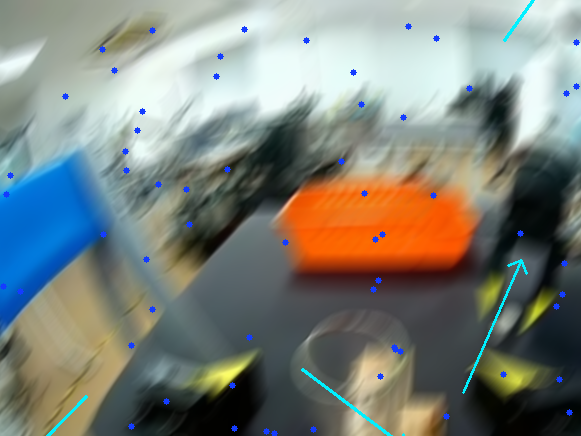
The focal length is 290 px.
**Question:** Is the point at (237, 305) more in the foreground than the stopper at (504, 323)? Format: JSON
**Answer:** {"answer": false}

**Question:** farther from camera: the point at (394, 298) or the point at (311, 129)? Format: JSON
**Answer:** {"answer": "point at (311, 129)"}

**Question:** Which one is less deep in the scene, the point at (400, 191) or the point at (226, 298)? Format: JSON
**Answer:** {"answer": "point at (226, 298)"}

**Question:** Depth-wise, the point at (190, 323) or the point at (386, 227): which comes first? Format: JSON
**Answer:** {"answer": "point at (190, 323)"}

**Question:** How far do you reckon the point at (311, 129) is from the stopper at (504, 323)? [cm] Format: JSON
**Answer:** {"answer_cm": 384.0}

